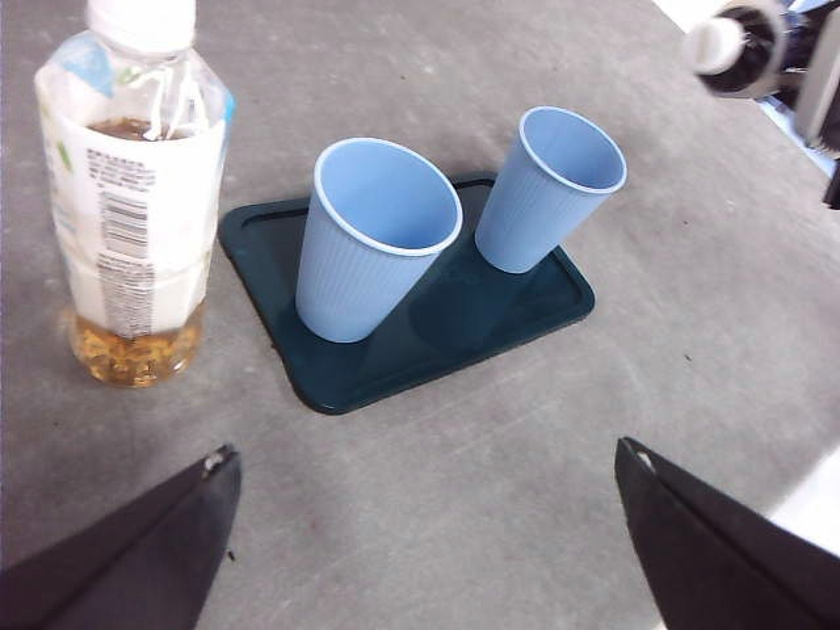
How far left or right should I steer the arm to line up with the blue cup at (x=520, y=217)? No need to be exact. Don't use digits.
right six centimetres
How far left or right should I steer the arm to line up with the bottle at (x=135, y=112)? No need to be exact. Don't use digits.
left ten centimetres
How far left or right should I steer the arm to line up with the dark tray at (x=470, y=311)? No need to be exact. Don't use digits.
right three centimetres
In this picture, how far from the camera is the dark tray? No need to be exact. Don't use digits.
forty-four centimetres
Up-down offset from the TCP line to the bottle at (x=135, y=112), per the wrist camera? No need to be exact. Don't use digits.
up six centimetres
